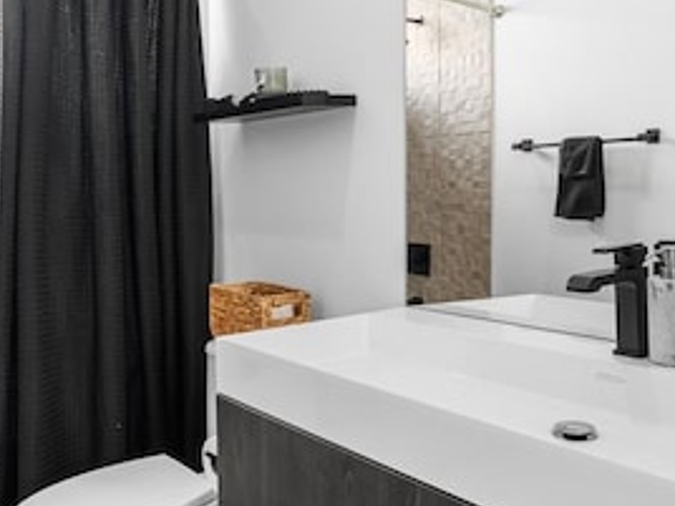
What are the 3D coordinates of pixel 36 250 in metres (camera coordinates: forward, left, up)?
(2.13, 0.87, 0.01)

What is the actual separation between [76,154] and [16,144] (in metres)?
0.17

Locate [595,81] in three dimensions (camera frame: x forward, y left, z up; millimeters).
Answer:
(1263, -468, 311)

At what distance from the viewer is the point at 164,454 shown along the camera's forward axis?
88.8 inches

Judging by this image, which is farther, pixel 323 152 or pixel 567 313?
pixel 323 152

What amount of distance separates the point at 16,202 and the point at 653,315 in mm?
1732

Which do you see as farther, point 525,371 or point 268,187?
point 268,187

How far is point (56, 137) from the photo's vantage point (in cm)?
216

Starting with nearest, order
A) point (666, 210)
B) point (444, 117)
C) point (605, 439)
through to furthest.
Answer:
point (605, 439) → point (666, 210) → point (444, 117)

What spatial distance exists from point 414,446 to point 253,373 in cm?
41

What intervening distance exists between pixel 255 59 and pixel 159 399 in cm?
112

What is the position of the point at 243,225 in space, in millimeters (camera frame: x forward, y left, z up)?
(2368, 305, 96)

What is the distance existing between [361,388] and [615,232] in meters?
0.55

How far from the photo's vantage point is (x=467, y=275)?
61.0 inches

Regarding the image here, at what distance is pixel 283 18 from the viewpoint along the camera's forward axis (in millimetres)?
2099

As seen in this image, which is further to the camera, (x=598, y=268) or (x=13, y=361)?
(x=13, y=361)

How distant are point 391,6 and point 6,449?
1649mm

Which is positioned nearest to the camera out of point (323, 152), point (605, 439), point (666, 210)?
point (605, 439)

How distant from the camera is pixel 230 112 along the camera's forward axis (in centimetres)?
205

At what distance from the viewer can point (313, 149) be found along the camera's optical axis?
201 cm

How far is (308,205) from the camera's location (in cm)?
205

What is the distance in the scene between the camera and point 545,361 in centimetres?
118

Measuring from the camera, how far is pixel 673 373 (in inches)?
40.6
